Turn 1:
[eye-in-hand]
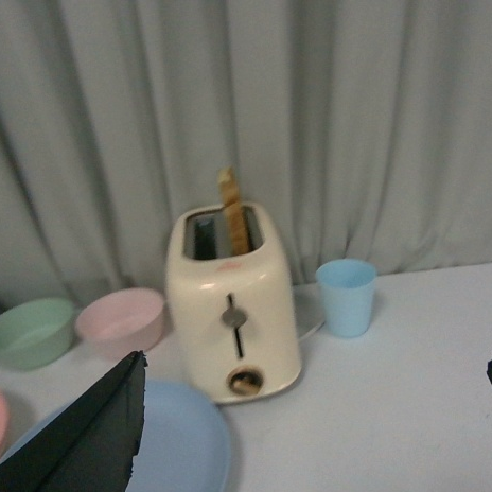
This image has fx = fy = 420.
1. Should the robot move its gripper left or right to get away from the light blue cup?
Left.
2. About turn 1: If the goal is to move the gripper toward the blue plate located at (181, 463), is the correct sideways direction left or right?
Left.
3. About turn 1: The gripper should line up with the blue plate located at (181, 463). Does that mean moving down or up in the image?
Down.
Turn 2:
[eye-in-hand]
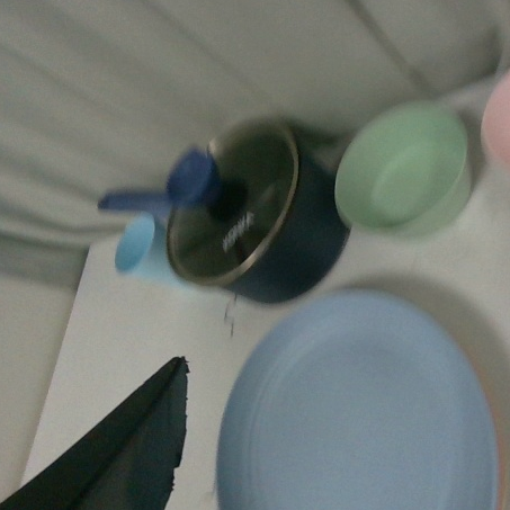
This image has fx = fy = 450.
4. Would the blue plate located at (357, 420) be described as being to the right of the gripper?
Yes.
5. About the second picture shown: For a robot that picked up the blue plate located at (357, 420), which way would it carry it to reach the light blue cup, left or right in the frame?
Left.
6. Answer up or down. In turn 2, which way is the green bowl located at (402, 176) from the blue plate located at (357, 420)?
Up.
